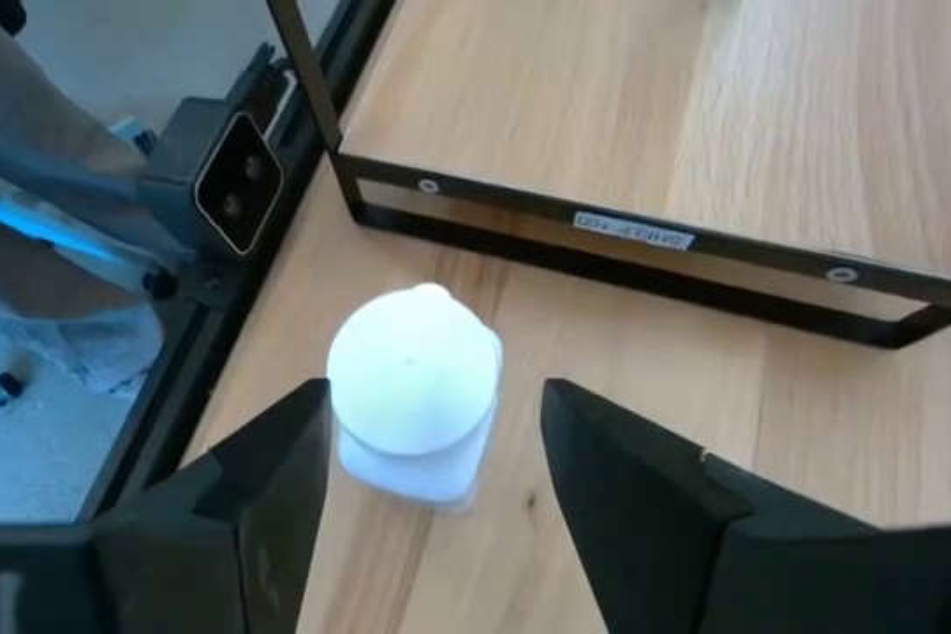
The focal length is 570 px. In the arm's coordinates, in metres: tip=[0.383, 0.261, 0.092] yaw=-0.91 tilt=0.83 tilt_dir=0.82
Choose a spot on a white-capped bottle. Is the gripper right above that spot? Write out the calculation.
White-capped bottle: pixel (412, 381)
Spot straight below the gripper: (452, 427)
Error right in the image: about -0.008 m
Error up in the image: about 0.010 m
Image right, in the arm's axes = (cos(yaw), sin(yaw)) = (cos(-0.91), sin(-0.91)) = (0.614, -0.790)
Image up, in the arm's axes = (-sin(yaw), cos(yaw)) = (0.790, 0.614)
Move = error right * image right + error up * image up = -0.008 * (0.614, -0.790) + 0.010 * (0.790, 0.614) = (0.003, 0.012) m
Goal = tip + move = (0.383, 0.261) + (0.003, 0.012) = (0.386, 0.273) m
Distance to move = sqrt(0.003^2 + 0.012^2) = 0.012 m
Lined up (within 0.02 m)? 0.012 < 0.02, so yes
